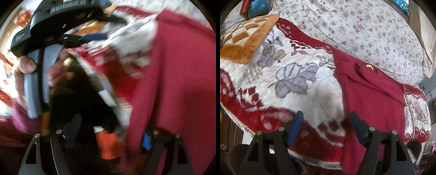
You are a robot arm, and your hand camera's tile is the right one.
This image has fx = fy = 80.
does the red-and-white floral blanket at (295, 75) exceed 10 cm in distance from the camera yes
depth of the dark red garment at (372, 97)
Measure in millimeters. The depth is 244 mm.
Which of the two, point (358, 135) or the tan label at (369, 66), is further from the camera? It would be the tan label at (369, 66).
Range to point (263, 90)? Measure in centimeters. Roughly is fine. Maybe 17 cm.
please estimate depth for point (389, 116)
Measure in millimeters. Somewhere near 222 mm.
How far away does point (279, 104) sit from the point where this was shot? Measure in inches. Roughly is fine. Roughly 6 in from the viewpoint.
